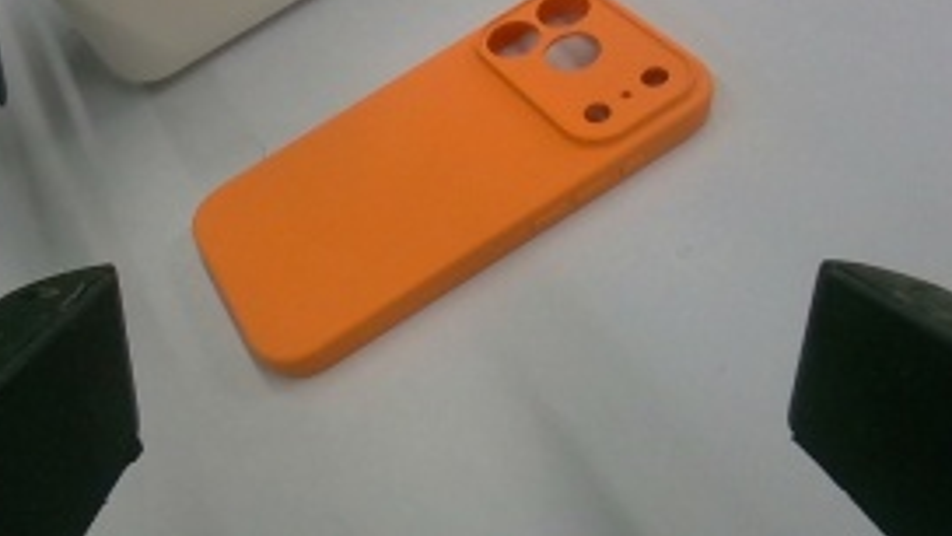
1. Report the depth value at the case.
22.1 cm
2. Whats the length of the case
14.9 cm
